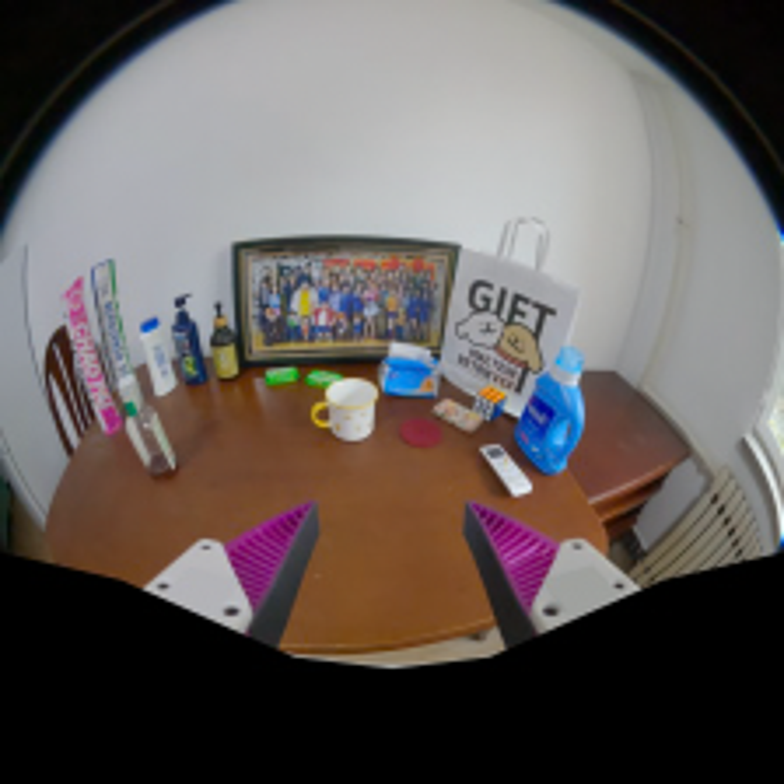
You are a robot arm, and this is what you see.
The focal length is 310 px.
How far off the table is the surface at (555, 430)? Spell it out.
Nine centimetres.
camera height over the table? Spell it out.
Forty-two centimetres.
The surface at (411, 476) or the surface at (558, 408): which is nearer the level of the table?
The surface at (411, 476).
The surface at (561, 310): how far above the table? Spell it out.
Twenty-eight centimetres.
